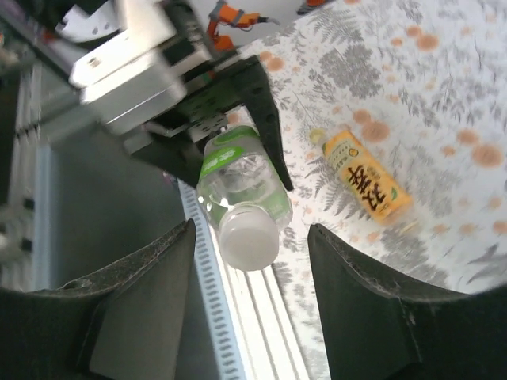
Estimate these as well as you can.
Input: To reach the cap near (249, 247), which way would the yellow label near (381, 195) need to slide across the image, right or left?
Output: left
Input: Which direction, right or left, would a robot push the yellow label near (381, 195) to get it to the green label near (220, 157)?
Output: left
Input: At a 1 cm opening, is the cap near (249, 247) narrow enough for the gripper fingers?
Output: No
Input: Relative to where the cap near (249, 247) is in the frame, is the green label near (220, 157) up or down?
Output: up
Input: Tell me whether the cap near (249, 247) has to head closer to the camera or farther from the camera to reach the yellow label near (381, 195).
Output: farther
Input: If the robot picked up the yellow label near (381, 195) and carried it to the green label near (220, 157), would that object end up farther from the camera or closer to it than where it started?
Output: closer
